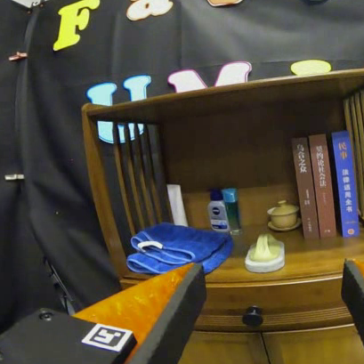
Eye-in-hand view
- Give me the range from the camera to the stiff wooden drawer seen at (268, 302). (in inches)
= 19.1
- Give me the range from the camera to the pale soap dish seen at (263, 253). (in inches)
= 20.4
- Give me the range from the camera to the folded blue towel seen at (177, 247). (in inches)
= 23.2
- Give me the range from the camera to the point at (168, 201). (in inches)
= 33.1
